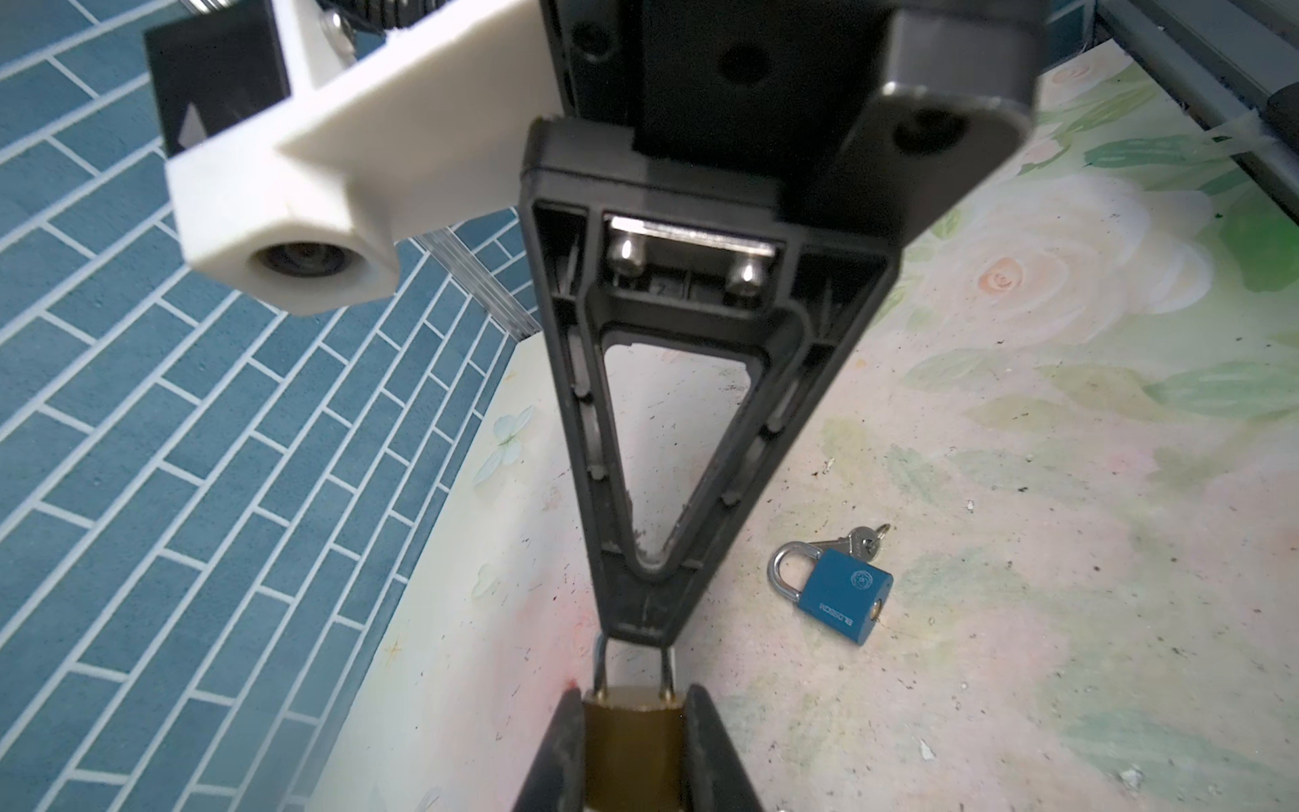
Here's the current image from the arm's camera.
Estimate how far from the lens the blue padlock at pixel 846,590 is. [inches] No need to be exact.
It's about 9 inches away.
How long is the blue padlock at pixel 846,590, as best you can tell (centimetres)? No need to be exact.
Roughly 6 centimetres at its longest.
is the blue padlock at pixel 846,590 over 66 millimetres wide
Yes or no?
No.
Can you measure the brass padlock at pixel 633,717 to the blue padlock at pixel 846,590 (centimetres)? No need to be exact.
roughly 19 centimetres
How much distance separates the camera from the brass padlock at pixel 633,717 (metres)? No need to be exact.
Somewhere near 0.09 metres.
